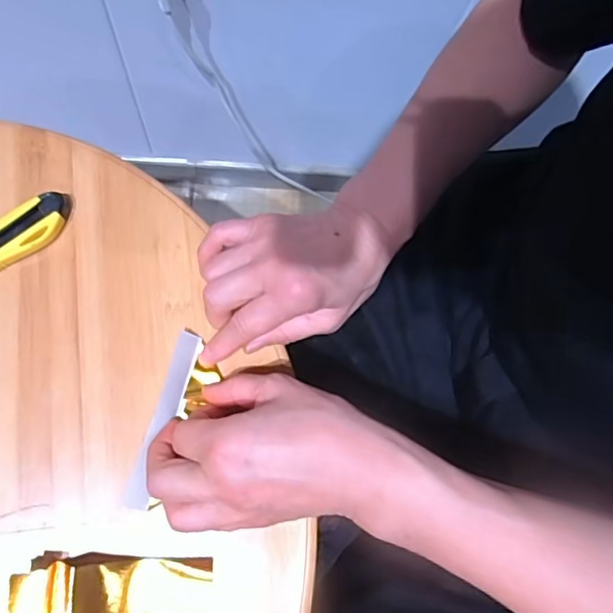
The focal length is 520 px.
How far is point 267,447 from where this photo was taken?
0.958 ft

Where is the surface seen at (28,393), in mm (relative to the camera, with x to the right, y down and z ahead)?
(-196, 61, 350)

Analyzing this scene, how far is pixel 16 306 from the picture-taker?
35.9cm

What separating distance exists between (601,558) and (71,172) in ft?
1.354

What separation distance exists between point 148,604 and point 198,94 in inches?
23.31

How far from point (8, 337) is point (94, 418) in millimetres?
87

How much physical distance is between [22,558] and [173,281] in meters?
0.203

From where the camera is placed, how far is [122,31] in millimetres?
561

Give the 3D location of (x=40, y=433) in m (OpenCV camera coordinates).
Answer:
(-0.184, 0.087, 0.347)

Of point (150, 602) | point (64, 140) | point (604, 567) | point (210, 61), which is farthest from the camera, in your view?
point (210, 61)

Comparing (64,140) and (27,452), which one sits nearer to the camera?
(27,452)

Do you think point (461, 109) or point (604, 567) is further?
point (461, 109)

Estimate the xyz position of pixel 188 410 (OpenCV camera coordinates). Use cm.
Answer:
(-8.3, 7.0, 35.8)

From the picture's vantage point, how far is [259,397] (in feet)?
1.062

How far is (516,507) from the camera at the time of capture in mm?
295

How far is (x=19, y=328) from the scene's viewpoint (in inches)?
14.04

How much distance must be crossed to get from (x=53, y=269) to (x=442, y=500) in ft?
0.979

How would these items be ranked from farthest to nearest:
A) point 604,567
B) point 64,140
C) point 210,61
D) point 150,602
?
point 210,61 > point 64,140 > point 150,602 > point 604,567

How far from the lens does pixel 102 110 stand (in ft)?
2.404

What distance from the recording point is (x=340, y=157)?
0.851 metres

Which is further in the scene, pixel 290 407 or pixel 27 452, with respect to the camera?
pixel 27 452

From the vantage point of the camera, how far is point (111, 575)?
32.7 cm

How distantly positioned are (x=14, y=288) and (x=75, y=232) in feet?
0.200
